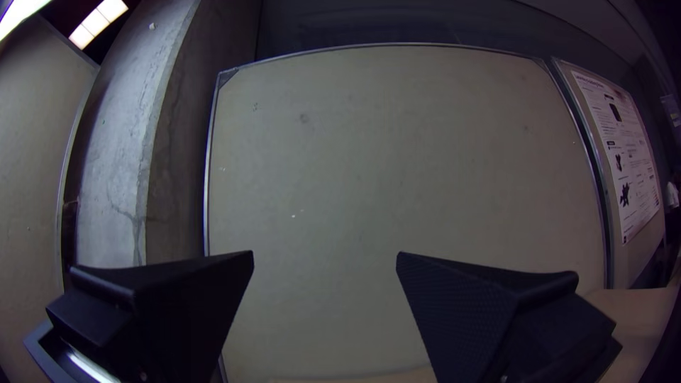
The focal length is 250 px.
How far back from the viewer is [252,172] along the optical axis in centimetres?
70.5

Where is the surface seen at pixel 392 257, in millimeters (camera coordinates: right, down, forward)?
(175, 163, 607)

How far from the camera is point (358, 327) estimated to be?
572 millimetres

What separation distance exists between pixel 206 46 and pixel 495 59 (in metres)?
1.190

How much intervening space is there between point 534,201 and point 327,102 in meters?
0.754

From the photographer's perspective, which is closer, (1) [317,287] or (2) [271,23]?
(1) [317,287]

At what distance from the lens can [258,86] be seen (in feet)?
2.564

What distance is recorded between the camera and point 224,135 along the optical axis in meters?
0.750

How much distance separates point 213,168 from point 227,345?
557mm

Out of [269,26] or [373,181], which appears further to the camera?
[269,26]

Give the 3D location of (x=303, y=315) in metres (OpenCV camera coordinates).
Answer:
(-0.058, 0.323, 0.595)

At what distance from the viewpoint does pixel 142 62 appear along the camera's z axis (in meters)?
0.611

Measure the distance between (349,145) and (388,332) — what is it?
1.747 feet

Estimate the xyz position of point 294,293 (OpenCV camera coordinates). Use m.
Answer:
(-0.080, 0.264, 0.611)

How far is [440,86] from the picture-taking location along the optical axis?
2.322 ft

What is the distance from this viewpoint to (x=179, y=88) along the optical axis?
0.632 m

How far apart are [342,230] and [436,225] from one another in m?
0.255

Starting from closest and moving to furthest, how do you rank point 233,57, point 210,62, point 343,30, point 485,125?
point 485,125 < point 210,62 < point 233,57 < point 343,30

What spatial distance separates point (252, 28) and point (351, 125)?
1213 millimetres

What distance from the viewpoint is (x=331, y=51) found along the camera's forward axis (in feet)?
2.584

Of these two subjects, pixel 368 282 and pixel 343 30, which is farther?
pixel 343 30

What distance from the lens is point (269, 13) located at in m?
1.333

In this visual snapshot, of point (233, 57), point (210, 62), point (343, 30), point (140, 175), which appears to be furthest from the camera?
point (343, 30)
